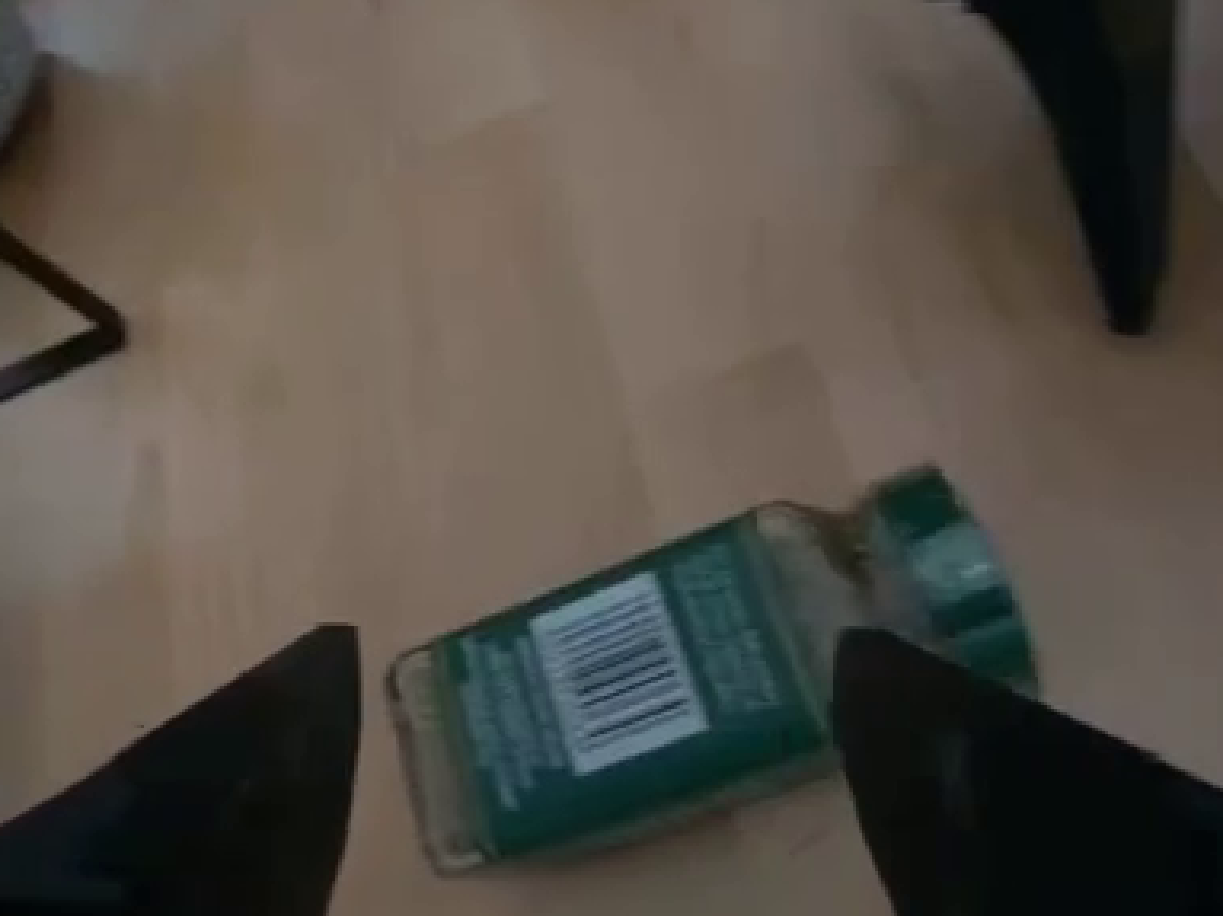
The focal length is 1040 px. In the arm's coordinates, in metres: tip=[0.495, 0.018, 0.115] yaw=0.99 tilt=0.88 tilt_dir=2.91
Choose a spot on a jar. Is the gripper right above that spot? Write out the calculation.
Jar: pixel (678, 681)
Spot straight below the gripper: (732, 786)
Error right in the image ≈ -0.006 m
Error up in the image ≈ 0.016 m
Image right, in the arm's axes = (cos(yaw), sin(yaw)) = (cos(0.99), sin(0.99)) = (0.549, 0.836)
Image up, in the arm's axes = (-sin(yaw), cos(yaw)) = (-0.836, 0.549)
Move = error right * image right + error up * image up = -0.006 * (0.549, 0.836) + 0.016 * (-0.836, 0.549) = (-0.017, 0.004) m
Target = tip + move = (0.495, 0.018) + (-0.017, 0.004) = (0.478, 0.022) m
Distance to move = sqrt((-0.017)^2 + 0.004^2) = 0.017 m
Lined up (within 0.02 m)? 0.017 < 0.02, so yes
